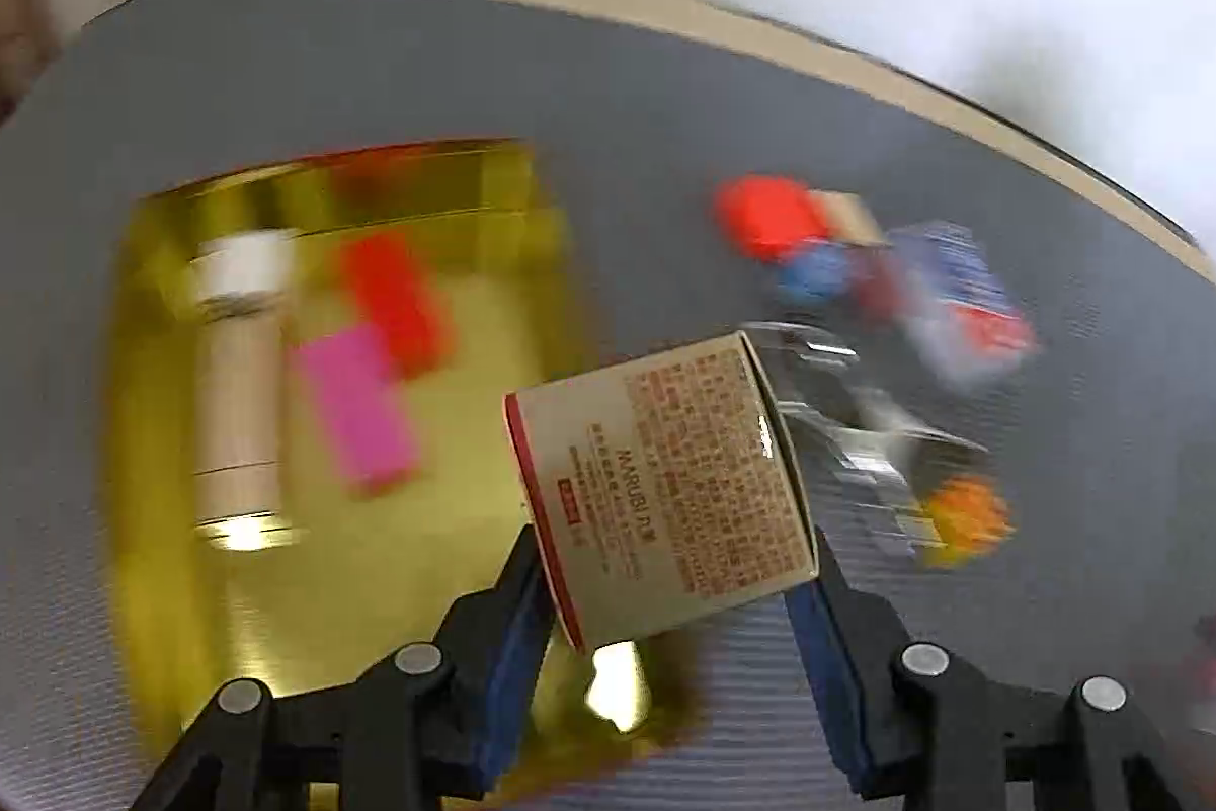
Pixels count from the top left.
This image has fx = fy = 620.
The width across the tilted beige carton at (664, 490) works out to 4.2 centimetres.
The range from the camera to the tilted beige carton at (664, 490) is 9.4 centimetres.
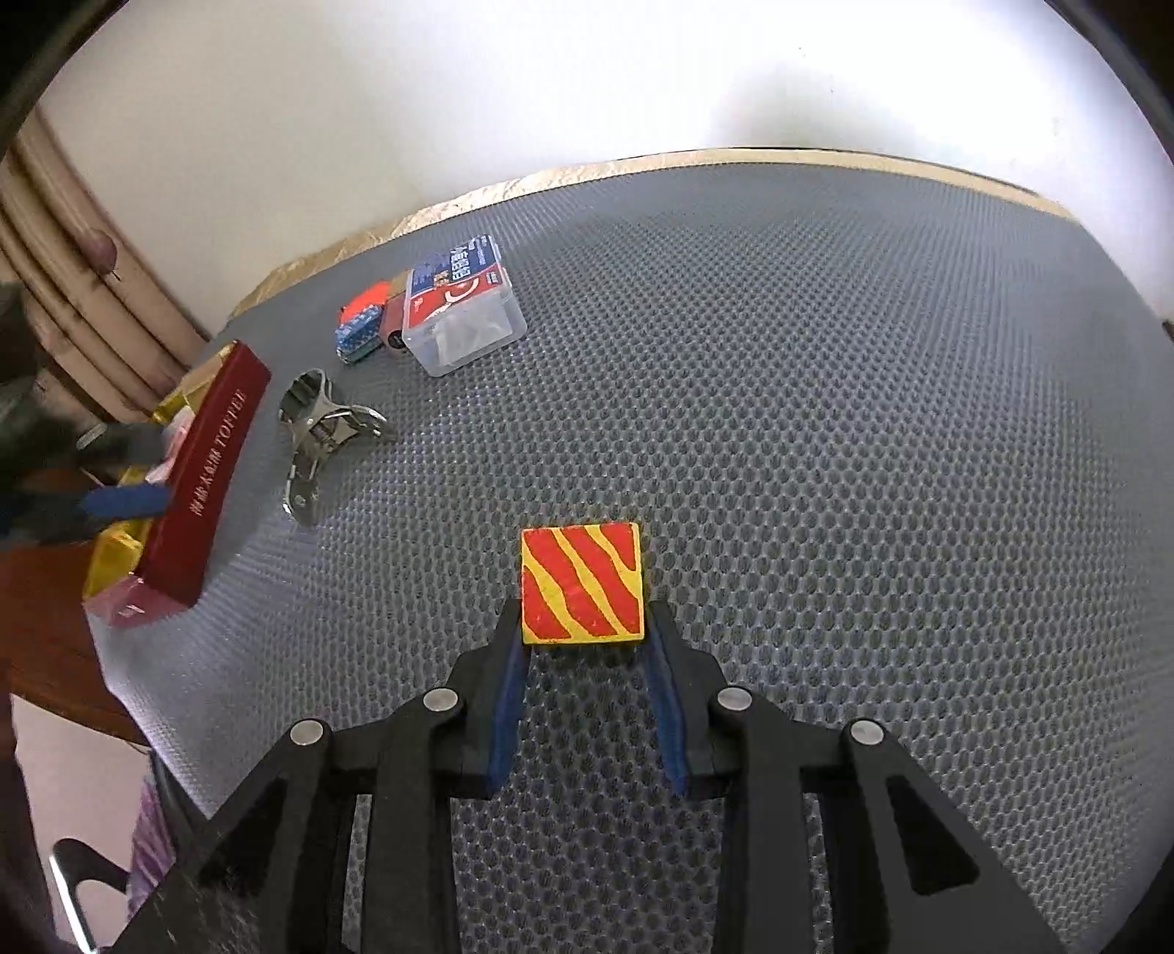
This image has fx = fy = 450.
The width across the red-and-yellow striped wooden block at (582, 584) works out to 3.2 centimetres.
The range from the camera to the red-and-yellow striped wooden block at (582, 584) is 11.6 centimetres.
